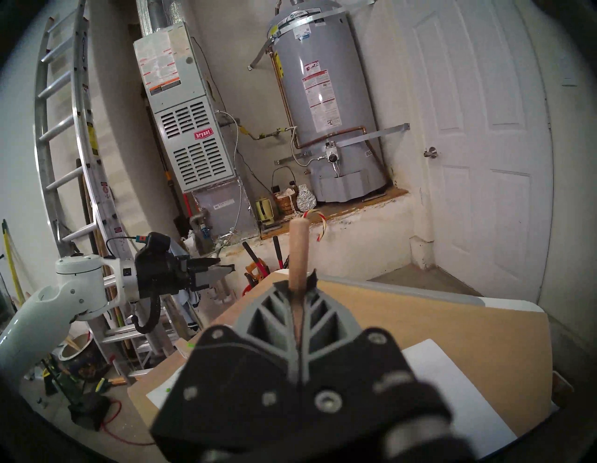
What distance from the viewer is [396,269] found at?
1.800 meters

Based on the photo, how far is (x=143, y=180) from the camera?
4.833 ft

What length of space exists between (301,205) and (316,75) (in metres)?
0.953

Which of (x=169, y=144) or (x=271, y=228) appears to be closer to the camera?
(x=169, y=144)

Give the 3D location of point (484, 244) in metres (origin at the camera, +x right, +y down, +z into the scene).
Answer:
(1.042, 0.102, 1.125)

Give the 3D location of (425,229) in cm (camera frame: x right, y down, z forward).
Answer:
(94.4, 2.4, 158.0)

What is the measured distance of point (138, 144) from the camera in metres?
1.503

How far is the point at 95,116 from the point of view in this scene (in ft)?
3.756

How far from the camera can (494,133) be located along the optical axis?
0.861m

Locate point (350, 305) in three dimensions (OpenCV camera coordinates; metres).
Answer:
(0.115, 0.165, 0.464)

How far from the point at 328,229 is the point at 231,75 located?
1635 millimetres

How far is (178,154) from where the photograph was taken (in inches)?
52.56

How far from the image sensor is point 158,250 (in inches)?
15.45

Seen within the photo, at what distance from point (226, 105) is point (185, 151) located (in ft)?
2.966

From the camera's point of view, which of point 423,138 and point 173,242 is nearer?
point 173,242

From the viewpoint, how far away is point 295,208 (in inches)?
74.07

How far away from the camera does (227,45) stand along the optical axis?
183.7cm

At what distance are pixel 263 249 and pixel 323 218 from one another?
0.463m

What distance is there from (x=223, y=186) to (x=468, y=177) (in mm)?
1518

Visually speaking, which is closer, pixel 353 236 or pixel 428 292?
pixel 428 292

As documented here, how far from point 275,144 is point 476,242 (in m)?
1.784

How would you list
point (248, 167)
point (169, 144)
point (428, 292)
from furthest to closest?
1. point (248, 167)
2. point (169, 144)
3. point (428, 292)

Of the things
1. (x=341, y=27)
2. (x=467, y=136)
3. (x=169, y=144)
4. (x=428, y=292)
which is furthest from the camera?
(x=341, y=27)
